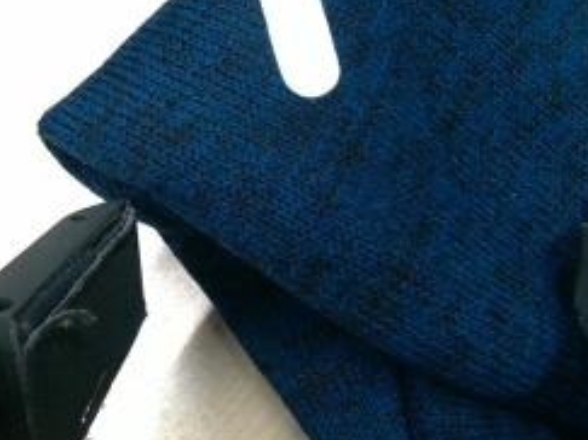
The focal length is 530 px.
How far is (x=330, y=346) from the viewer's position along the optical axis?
97 mm

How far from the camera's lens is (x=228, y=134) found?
0.108 m

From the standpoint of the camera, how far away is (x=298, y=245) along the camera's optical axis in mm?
103

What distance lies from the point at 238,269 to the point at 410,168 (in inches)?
1.70

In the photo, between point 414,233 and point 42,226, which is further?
point 42,226

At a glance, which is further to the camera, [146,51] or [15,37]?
[15,37]

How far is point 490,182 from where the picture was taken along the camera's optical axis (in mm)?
114

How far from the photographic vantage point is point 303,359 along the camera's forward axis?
0.318ft

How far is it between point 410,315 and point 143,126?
0.063 metres

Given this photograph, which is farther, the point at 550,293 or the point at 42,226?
the point at 42,226

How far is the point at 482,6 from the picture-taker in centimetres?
12.6

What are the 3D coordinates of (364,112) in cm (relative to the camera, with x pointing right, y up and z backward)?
(1.5, 2.3, -11.3)

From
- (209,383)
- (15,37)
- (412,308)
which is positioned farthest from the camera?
(15,37)

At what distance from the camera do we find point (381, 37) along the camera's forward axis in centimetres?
11.8

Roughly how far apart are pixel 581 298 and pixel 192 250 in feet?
0.238

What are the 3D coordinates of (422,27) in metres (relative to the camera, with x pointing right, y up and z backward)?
(0.031, 0.046, -0.123)

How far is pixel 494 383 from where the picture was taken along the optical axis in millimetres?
90

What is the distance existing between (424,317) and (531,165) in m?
0.038

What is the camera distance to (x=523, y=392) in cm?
8.9

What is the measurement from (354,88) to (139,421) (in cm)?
8.6

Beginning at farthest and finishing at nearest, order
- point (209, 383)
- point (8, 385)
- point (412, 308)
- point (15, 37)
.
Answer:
point (15, 37)
point (209, 383)
point (412, 308)
point (8, 385)

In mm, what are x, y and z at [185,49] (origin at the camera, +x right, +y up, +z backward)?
(-23, 37, -112)

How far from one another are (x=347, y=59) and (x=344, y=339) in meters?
0.060
